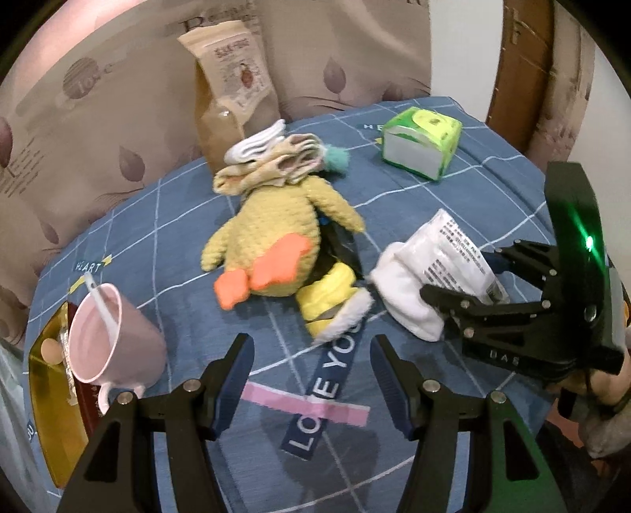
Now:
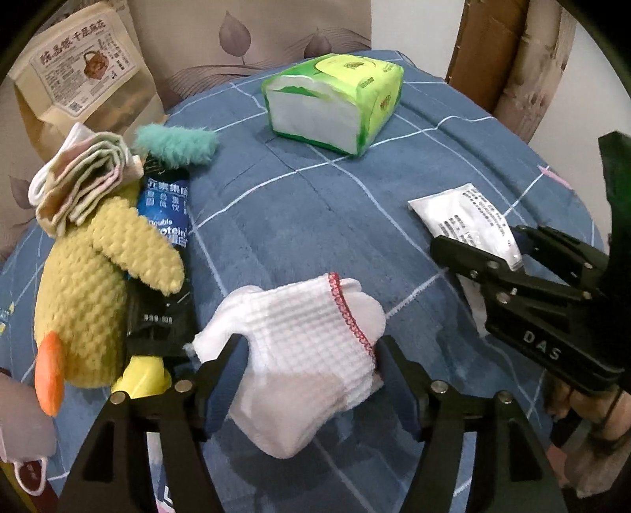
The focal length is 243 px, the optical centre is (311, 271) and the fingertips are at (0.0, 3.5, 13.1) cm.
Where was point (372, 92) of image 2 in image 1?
[447, 143]
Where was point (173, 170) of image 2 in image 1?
[325, 172]
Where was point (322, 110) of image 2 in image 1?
[420, 151]
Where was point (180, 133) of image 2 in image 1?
[331, 149]
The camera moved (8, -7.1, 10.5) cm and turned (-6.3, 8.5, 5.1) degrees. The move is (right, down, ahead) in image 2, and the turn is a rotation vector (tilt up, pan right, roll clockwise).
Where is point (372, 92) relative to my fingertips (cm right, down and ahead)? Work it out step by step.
Same point in image 1: (447, 143)
Lens distortion: too large to triangulate
Estimated depth ~ 15.1 cm
Right of the camera ~ 4.9 cm
Down from the camera ~ -14.3 cm
From the fingertips = (right, down, depth) - fingertips = (4.9, -14.3, 15.1) - (0.0, 3.5, 13.1) = (4.9, -17.8, 2.0) cm
Would the fingertips close on that exact spot? no
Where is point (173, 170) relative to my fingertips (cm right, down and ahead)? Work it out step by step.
Same point in image 1: (325, 172)
Lens distortion: too large to triangulate
Estimated depth ~ 17.6 cm
Right of the camera ~ -12.2 cm
Down from the camera ~ -9.0 cm
From the fingertips = (right, down, depth) - fingertips = (-12.2, -9.0, 17.6) - (0.0, 3.5, 13.1) = (-12.2, -12.5, 4.5) cm
Would the fingertips close on that exact spot? no
